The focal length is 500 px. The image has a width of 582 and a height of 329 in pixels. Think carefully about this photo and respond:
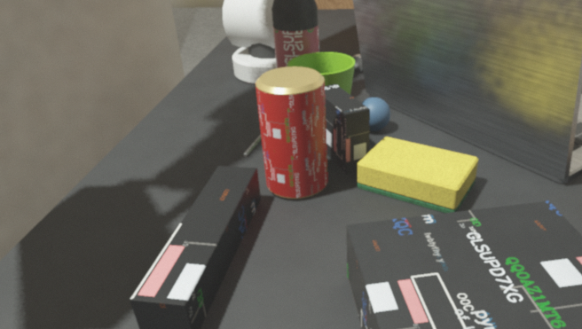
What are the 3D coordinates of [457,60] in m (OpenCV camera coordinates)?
(0.184, -0.115, 0.545)

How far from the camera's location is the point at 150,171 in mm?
586

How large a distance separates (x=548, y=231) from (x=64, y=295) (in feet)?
1.266

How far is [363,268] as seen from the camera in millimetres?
339

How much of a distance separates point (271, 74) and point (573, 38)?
10.61 inches

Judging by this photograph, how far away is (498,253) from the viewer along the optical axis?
342mm

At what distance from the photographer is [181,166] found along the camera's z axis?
59.2 centimetres

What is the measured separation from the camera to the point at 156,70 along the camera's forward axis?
1239 millimetres

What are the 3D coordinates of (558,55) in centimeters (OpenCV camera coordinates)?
(23.9, -9.7, 43.7)

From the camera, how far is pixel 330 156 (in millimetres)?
583

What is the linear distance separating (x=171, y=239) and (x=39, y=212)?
1.759ft

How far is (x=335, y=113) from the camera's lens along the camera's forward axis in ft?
1.766

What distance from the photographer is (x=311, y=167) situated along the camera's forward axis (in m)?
0.496

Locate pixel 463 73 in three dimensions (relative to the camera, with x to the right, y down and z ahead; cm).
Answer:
(19.1, -10.1, 54.6)

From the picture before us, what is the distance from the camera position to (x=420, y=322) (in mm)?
294
